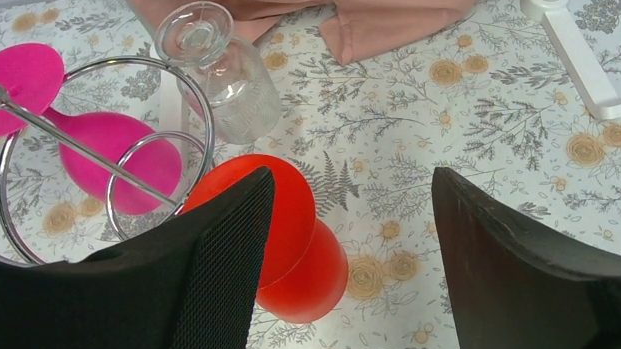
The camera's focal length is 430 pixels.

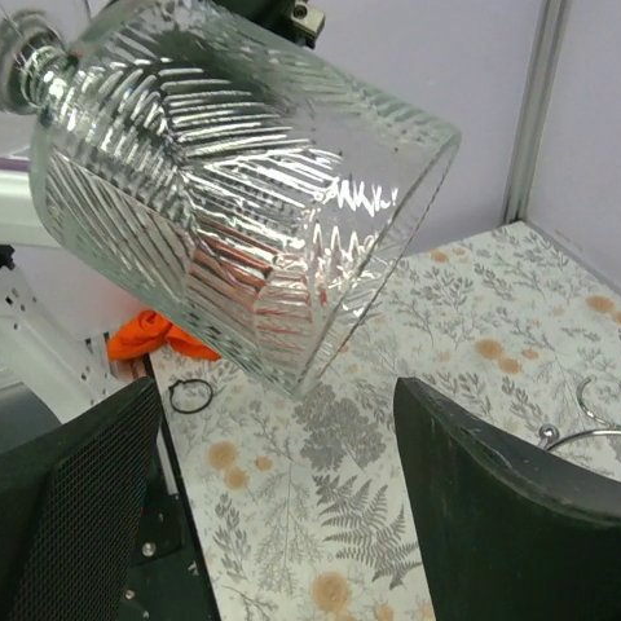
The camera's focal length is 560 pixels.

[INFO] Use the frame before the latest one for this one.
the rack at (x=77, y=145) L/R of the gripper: Left.
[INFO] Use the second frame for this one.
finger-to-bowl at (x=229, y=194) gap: 6.4 centimetres.
